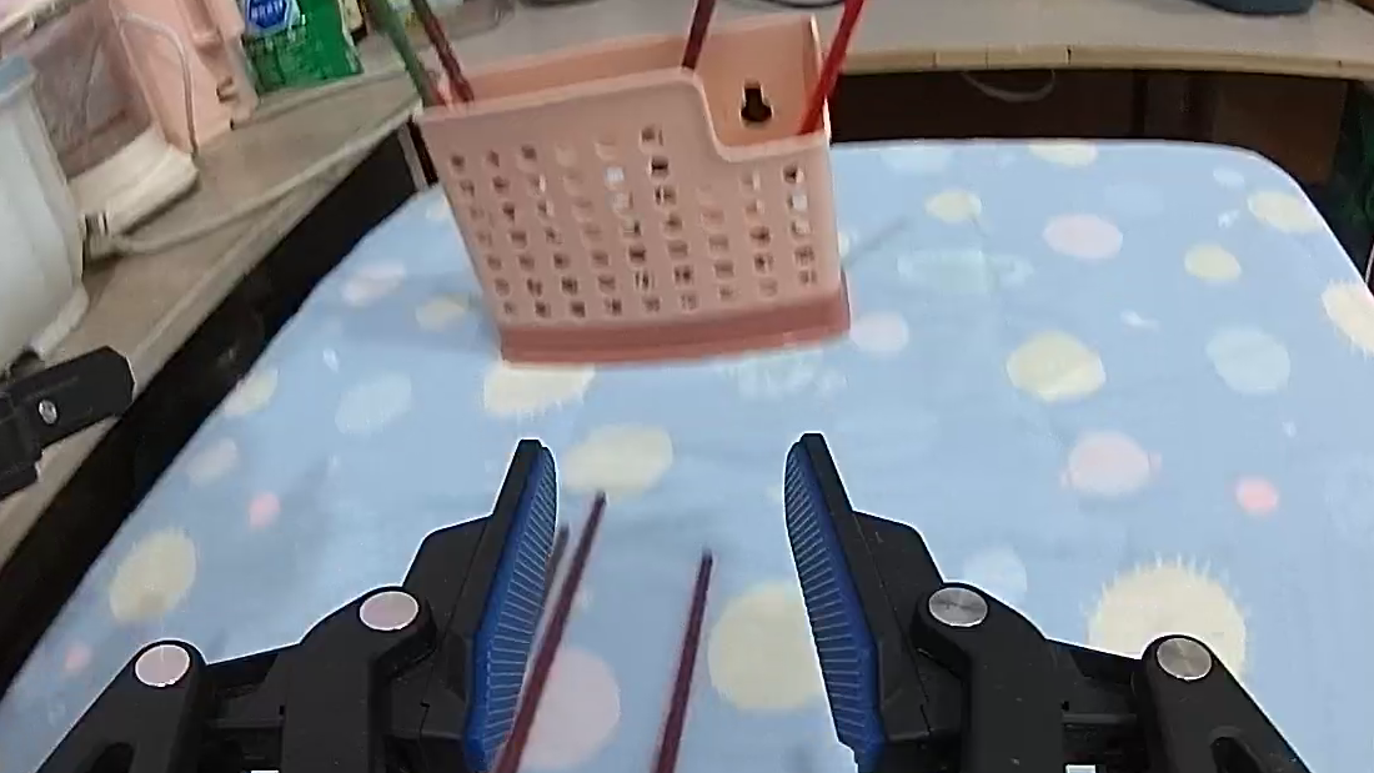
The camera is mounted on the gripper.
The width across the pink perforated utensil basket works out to 18 centimetres.
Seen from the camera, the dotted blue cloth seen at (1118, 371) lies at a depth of 31 centimetres.
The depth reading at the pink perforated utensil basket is 34 centimetres.
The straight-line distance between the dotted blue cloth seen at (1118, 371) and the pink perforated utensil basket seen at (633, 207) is 23 centimetres.
